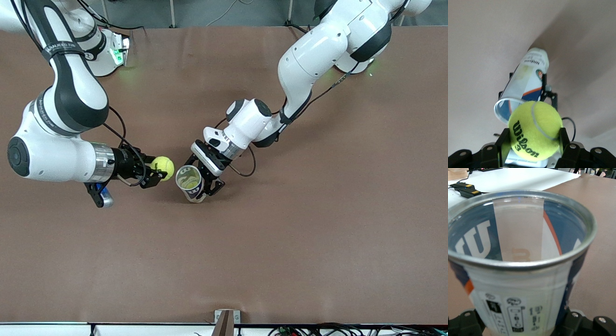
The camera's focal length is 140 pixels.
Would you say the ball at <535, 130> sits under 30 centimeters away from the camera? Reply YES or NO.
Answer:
YES
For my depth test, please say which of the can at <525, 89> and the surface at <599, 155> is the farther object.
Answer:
the can at <525, 89>
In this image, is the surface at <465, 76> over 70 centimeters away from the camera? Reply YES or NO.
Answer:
NO
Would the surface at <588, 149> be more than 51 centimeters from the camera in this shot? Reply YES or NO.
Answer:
YES
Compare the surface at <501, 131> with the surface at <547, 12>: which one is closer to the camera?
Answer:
the surface at <547, 12>
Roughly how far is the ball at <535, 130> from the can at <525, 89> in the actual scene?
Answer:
approx. 11.4 centimeters
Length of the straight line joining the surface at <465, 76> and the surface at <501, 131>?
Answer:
approx. 34.0 centimeters
